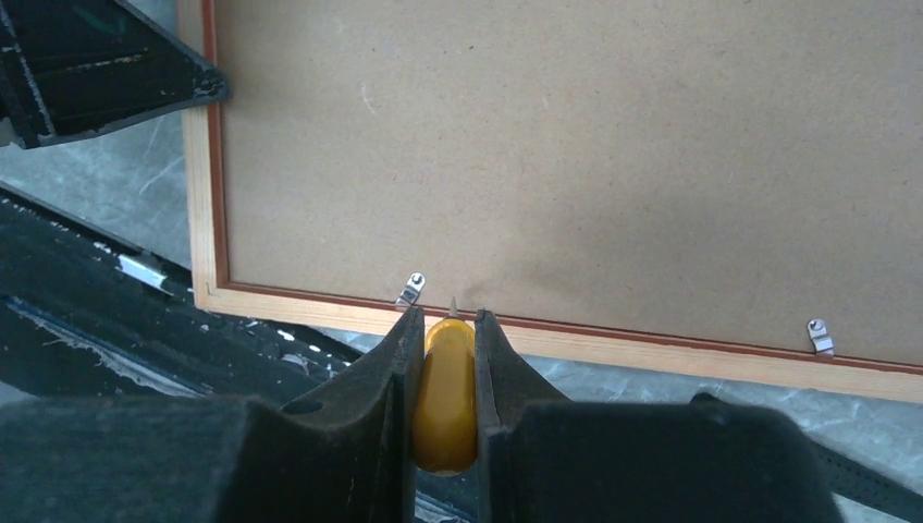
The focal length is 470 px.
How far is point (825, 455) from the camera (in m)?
0.24
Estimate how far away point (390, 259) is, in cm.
24.3
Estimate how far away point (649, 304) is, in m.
0.23
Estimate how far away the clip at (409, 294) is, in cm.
26.0
